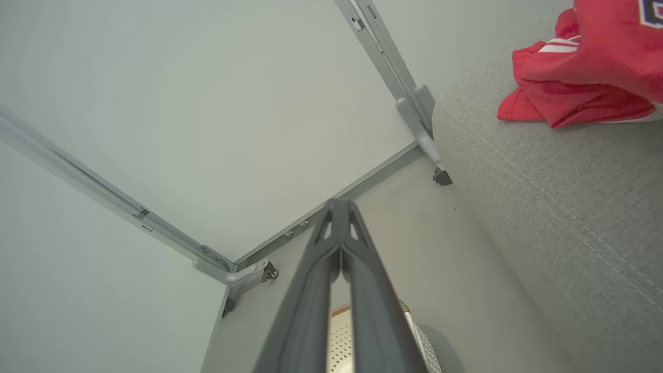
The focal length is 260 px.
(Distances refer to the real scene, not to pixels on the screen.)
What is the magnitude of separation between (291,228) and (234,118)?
549 millimetres

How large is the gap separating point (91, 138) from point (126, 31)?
0.366m

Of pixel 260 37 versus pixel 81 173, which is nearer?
pixel 260 37

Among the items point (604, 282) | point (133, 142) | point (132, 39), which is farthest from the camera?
point (133, 142)

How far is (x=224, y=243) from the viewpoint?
3.459ft

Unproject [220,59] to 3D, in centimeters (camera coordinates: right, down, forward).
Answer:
(-30.7, -35.3, 69.6)

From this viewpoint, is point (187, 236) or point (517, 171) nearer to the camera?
point (517, 171)

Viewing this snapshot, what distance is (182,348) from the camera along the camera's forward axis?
2.426 ft

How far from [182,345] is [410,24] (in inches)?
44.87

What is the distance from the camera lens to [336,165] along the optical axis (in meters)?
0.897

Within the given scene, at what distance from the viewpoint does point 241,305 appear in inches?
39.55

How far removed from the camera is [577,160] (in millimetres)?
208

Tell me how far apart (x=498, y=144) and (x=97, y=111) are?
1021 mm

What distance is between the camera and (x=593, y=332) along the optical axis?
0.618ft

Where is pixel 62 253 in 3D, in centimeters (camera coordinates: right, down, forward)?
(-69.9, 17.3, 62.3)

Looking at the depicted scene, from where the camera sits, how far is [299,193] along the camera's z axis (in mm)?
949

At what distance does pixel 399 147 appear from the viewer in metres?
0.874

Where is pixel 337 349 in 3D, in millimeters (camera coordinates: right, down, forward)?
(14, 348, 534)

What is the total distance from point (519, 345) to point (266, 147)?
2.599 ft

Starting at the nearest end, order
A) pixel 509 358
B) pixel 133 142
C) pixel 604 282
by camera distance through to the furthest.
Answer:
1. pixel 604 282
2. pixel 509 358
3. pixel 133 142

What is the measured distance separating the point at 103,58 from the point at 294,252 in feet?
2.809

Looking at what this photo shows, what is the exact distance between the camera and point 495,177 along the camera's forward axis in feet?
0.947

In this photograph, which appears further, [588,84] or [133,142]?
[133,142]
